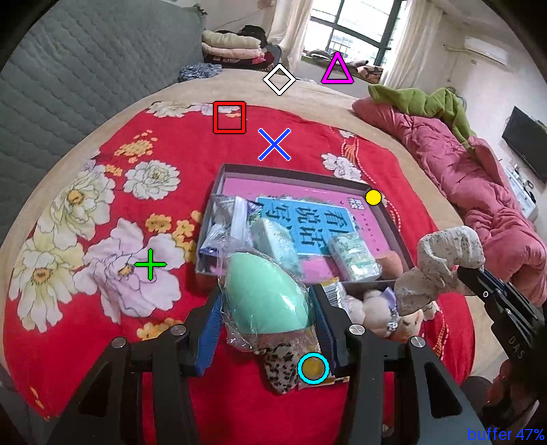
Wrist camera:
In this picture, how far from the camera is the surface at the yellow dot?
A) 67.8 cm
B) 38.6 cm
B) 38.6 cm

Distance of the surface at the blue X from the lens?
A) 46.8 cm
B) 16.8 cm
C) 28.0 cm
A) 46.8 cm

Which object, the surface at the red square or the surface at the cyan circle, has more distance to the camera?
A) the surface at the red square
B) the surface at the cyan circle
A) the surface at the red square

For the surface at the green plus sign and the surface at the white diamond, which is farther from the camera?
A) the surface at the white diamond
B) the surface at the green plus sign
A) the surface at the white diamond

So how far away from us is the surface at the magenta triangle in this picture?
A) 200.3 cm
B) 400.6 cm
A) 200.3 cm

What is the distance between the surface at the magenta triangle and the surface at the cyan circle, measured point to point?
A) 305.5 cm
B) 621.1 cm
A) 305.5 cm

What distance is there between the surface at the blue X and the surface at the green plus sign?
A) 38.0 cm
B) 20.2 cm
A) 38.0 cm

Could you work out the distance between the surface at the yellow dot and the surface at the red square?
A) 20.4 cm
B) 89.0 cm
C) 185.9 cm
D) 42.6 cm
D) 42.6 cm

